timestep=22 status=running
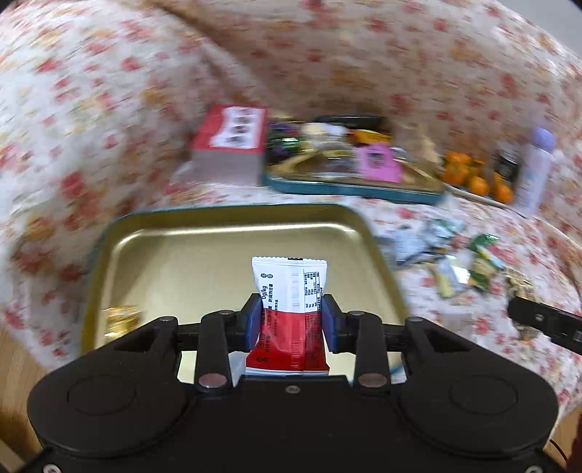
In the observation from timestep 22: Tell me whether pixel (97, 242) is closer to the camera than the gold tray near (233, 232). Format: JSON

{"estimate": true}

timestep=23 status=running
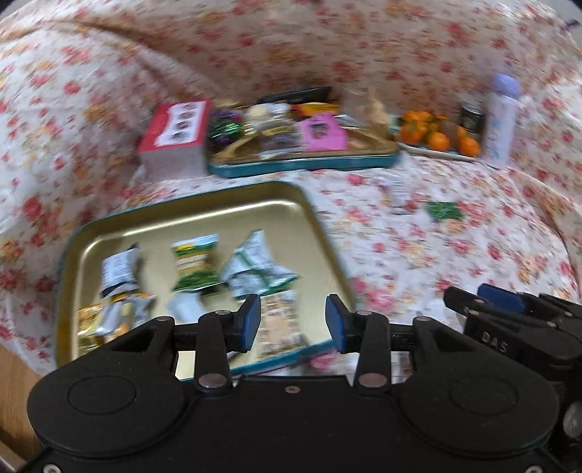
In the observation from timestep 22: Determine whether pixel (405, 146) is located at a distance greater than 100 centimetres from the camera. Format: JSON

{"estimate": false}

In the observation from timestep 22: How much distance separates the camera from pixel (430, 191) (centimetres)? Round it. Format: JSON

{"estimate_cm": 39}

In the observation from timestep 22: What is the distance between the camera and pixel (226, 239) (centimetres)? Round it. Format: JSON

{"estimate_cm": 31}

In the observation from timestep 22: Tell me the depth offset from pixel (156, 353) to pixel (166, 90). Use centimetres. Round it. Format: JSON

{"estimate_cm": 23}

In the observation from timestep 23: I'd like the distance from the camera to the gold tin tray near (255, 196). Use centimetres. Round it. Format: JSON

{"estimate_cm": 34}

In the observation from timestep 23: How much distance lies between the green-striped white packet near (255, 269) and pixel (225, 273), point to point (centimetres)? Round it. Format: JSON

{"estimate_cm": 4}

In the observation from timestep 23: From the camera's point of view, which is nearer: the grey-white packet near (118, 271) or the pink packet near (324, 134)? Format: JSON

{"estimate": "grey-white packet"}

